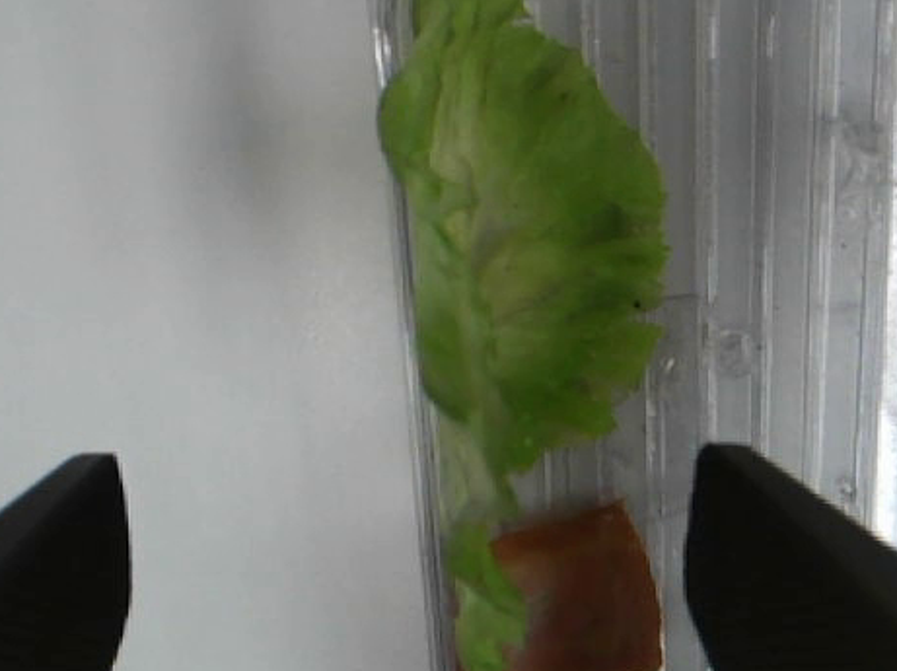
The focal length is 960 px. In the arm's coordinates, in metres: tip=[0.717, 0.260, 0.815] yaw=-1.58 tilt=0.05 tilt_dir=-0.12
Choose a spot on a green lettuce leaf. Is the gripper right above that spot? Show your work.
Green lettuce leaf: at (516, 249)
Spot straight below the gripper: (396, 293)
Offset right in the picture ≈ 0.023 m
Offset up in the picture ≈ 0.013 m
Picture right, in the arm's axes = (cos(yaw), sin(yaw)) = (cos(-1.58), sin(-1.58)) = (-0.009, -1.000)
Picture up, in the arm's axes = (-sin(yaw), cos(yaw)) = (1.000, -0.009)
Move = offset right × picture right + offset up × picture up = 0.023 × (-0.009, -1.000) + 0.013 × (1.000, -0.009) = (0.013, -0.023) m
Goal = tip + move = (0.717, 0.260) + (0.013, -0.023) = (0.730, 0.237) m
Length of the move = √(0.013² + (-0.023)²) = 0.026 m
Lined up (within 0.02 m)? 0.026 ≥ 0.02, so no
